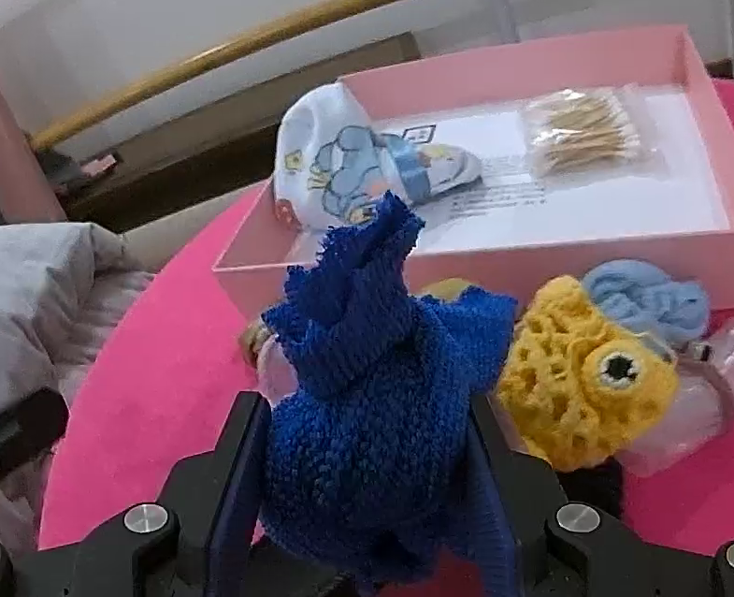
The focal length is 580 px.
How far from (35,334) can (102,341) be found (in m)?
0.130

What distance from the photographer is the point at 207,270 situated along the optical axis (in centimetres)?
41.7

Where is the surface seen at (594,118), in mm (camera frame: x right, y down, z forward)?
(150, -116, 346)

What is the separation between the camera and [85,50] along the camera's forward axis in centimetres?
151.9

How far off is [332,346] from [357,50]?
1603 mm

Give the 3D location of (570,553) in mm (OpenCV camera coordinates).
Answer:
(28, 36, 72)

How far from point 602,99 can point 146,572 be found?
38.6 cm

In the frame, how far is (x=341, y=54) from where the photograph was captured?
1.559 metres

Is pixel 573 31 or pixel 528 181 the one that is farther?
pixel 573 31

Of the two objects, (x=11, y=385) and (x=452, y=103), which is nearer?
(x=452, y=103)

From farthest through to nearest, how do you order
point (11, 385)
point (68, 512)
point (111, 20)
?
point (111, 20), point (11, 385), point (68, 512)

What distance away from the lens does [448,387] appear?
10.9cm

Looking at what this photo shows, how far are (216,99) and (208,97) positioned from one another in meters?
0.024

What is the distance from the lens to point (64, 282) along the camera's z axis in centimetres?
66.7

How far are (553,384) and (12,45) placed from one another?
6.388 feet

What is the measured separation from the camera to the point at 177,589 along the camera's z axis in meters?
0.068

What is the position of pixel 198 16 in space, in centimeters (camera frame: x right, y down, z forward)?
(-48.8, -81.0, 148.0)

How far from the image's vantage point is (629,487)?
0.204 metres

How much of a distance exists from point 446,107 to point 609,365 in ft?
1.109

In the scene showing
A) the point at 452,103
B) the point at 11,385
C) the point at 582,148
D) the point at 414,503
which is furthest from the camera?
the point at 11,385

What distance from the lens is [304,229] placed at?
393 mm

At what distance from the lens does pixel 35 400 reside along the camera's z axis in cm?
16.1

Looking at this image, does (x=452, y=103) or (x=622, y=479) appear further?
(x=452, y=103)
